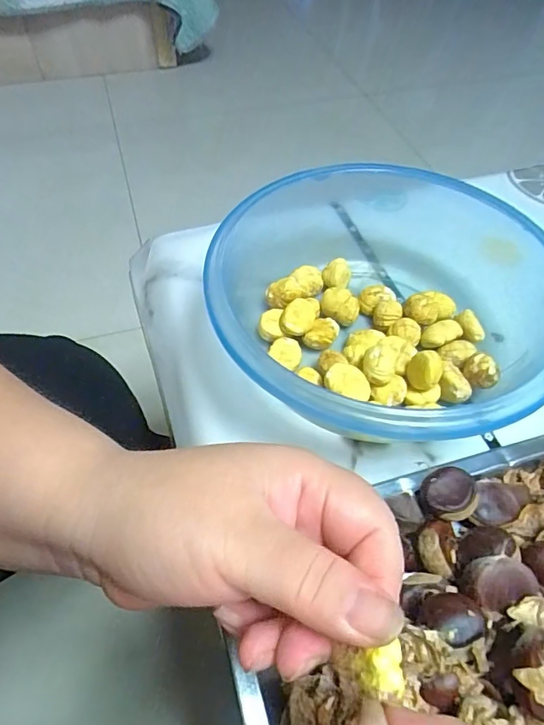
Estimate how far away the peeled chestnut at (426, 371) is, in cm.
30.4
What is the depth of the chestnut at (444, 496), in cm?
25.6
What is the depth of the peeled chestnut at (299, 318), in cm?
33.6
